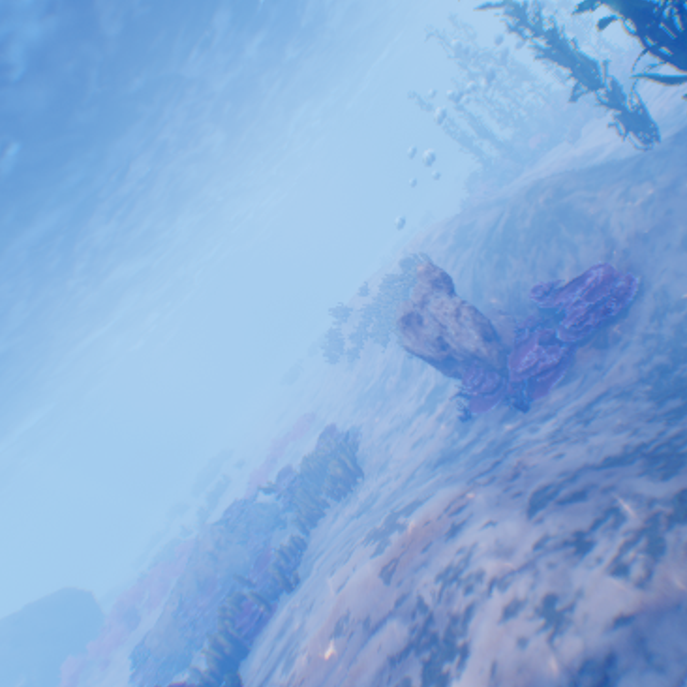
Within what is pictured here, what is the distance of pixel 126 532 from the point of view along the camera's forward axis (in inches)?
3305

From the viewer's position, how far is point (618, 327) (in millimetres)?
9898

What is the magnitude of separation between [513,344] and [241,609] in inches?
319

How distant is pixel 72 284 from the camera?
1146 inches

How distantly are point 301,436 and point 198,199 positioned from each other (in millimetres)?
17650

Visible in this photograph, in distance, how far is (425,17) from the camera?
57271 mm

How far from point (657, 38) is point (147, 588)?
26288 millimetres

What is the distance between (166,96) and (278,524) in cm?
1531

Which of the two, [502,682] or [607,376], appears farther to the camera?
[607,376]

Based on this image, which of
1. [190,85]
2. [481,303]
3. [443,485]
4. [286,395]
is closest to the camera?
[443,485]

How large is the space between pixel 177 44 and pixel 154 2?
295 centimetres

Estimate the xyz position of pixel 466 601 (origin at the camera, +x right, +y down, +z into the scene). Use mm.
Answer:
(1143, 2330, 5707)

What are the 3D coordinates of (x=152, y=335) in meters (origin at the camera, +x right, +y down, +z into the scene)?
(-20.31, -1.26, 65.67)

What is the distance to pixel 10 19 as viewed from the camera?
12.2 meters

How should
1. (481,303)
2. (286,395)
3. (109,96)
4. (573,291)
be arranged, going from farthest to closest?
(286,395) → (109,96) → (481,303) → (573,291)

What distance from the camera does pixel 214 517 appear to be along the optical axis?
30887 mm

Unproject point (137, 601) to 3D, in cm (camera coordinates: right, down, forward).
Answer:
(-822, 1024, 2573)

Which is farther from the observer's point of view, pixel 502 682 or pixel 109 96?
pixel 109 96

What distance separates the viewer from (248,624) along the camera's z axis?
13217 millimetres

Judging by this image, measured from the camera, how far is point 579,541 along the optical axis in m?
5.15

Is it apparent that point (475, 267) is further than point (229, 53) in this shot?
No

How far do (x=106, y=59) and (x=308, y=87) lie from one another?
24515 millimetres

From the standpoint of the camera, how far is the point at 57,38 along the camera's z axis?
13838mm
